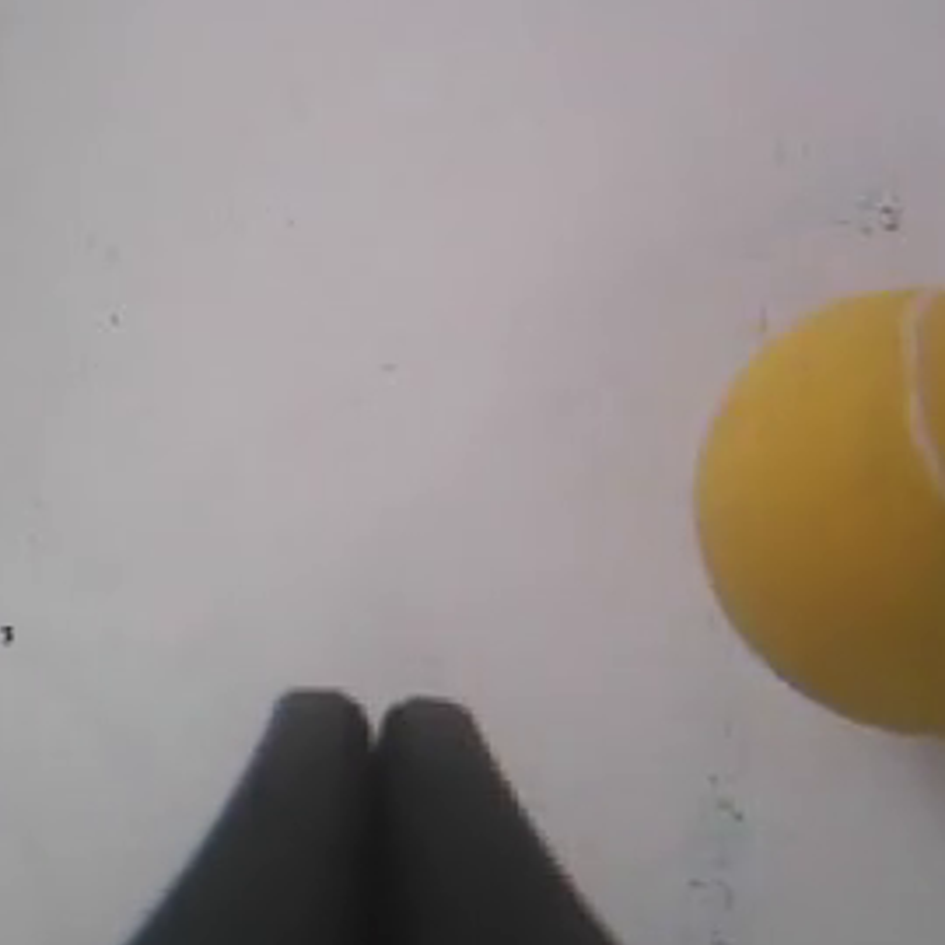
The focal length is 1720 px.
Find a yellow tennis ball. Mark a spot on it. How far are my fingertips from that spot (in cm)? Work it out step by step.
Where the fingertips would meet: at (366, 831), depth: about 12.0 cm
Yellow tennis ball: at (932, 523), depth: about 20.4 cm
Forward = object depth - fingertip depth = 20.4 - 12.0 = 8.4 cm
Right of the fingertips: about 6.7 cm
Down from the fingertips: about -1.4 cm
Straight-line distance = sqrt(forward^2 + right^2 + down^2) = sqrt(8.4^2 + 6.7^2 + (-1.4)^2) = 10.8 cm
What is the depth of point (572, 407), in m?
0.29
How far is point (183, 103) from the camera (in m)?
0.33
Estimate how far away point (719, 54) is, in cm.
29.9
